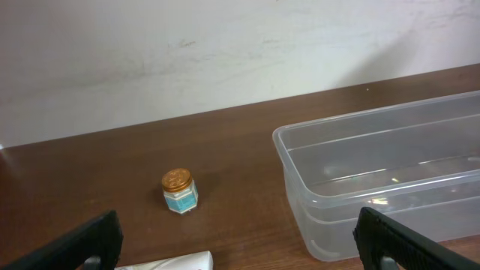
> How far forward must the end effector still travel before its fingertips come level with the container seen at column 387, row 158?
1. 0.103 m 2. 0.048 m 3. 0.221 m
3
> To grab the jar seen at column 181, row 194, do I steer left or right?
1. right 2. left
2
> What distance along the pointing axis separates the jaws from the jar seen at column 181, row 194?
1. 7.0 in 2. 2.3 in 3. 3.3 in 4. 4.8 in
1
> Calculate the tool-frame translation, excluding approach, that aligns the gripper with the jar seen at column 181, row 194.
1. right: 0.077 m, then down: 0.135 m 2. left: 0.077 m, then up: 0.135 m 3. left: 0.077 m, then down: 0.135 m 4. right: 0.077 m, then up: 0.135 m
3
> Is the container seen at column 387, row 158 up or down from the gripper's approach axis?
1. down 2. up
1
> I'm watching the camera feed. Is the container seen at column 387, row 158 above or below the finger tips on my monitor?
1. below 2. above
2
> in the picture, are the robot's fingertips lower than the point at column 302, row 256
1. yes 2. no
2
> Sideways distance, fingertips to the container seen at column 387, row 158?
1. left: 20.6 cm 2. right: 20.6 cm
2
